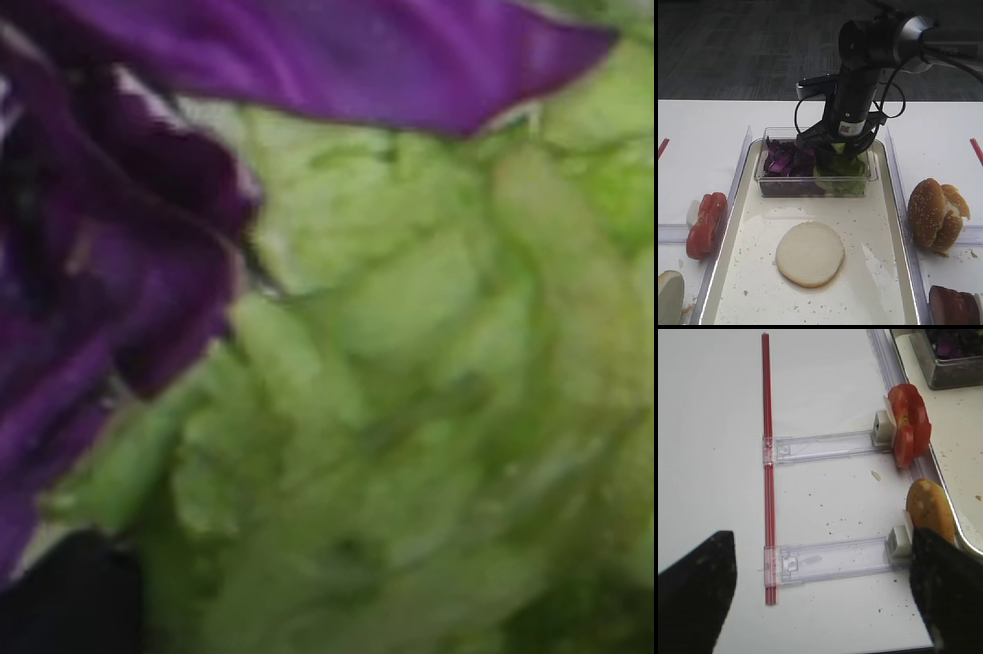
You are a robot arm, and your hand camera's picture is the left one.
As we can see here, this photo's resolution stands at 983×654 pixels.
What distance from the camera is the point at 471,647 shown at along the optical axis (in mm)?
124

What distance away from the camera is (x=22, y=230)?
0.131 m

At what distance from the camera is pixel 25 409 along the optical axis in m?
0.141

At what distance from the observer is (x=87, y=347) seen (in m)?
0.137

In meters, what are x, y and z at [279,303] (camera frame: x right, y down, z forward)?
(-0.004, -0.002, 0.107)

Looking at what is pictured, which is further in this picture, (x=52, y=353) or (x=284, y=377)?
(x=52, y=353)

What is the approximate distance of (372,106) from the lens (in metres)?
0.124

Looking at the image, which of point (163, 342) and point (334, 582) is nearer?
point (334, 582)

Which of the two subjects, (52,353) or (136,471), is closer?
(136,471)

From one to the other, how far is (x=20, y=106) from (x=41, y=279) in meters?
0.019

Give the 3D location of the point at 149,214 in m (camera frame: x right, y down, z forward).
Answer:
(-0.017, -0.011, 0.129)

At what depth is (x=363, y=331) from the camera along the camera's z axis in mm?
103

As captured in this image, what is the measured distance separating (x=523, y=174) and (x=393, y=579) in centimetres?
3.5

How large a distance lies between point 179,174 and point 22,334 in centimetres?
2.5

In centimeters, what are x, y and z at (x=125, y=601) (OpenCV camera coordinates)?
(-1.7, 2.3, 11.3)

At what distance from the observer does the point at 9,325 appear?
0.137 metres

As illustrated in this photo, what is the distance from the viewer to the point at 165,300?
0.131 metres

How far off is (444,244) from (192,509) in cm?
2.9

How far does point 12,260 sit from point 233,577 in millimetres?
46

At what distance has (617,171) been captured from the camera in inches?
4.61
